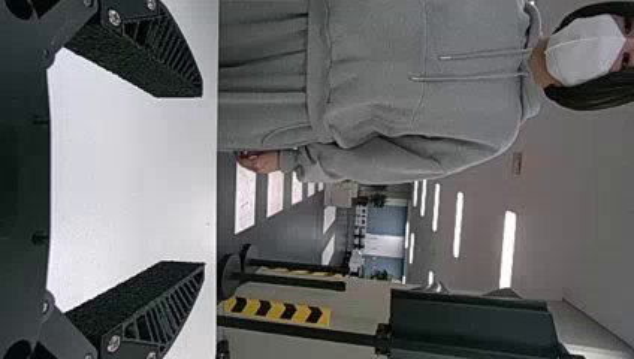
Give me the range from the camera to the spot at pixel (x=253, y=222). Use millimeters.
2909 millimeters

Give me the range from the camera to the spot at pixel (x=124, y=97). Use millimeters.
411 millimeters

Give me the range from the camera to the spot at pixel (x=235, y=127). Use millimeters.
758 millimeters

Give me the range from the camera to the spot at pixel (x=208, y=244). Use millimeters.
637 millimeters

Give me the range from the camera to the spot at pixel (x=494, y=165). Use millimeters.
4546 millimeters

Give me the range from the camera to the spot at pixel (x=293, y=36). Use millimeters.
696 millimeters

